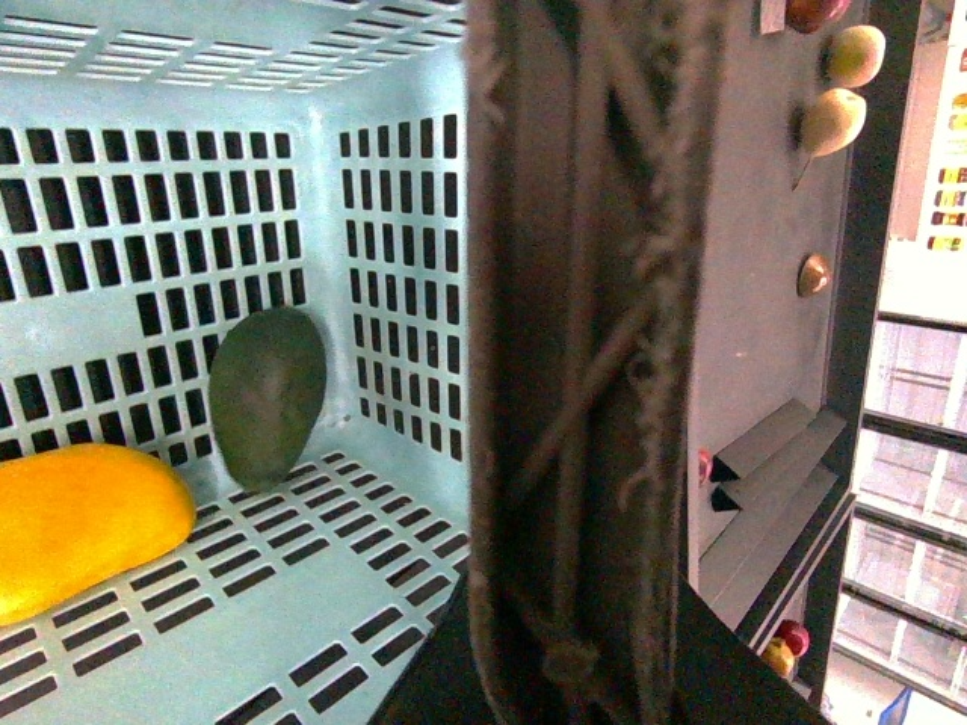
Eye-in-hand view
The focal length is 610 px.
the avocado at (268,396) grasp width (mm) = 56
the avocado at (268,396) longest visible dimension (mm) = 96
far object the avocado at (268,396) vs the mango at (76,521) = avocado
